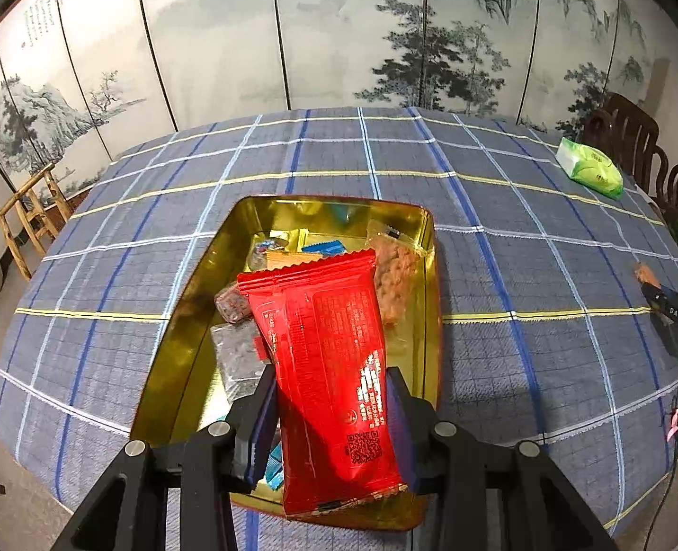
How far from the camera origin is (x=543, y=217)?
312mm

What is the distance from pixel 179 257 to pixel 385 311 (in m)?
0.23

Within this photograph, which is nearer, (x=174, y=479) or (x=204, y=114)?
(x=174, y=479)

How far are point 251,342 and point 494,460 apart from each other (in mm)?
165

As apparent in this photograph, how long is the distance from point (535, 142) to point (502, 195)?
1.023ft

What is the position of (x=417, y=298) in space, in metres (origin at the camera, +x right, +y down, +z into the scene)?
(0.064, 0.018, 0.231)

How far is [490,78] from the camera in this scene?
853mm

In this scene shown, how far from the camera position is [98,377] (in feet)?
0.64

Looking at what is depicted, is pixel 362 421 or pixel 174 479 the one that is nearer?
pixel 174 479

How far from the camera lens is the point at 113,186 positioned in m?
0.43

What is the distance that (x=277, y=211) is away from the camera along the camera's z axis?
26.7cm

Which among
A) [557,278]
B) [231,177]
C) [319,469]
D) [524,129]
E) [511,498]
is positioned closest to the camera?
[511,498]

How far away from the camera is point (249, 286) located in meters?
0.12

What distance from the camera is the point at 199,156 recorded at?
0.44 m

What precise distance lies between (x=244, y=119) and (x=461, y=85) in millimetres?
865

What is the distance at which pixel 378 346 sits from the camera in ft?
0.36

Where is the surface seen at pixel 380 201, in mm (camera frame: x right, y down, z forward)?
(36, -64, 244)
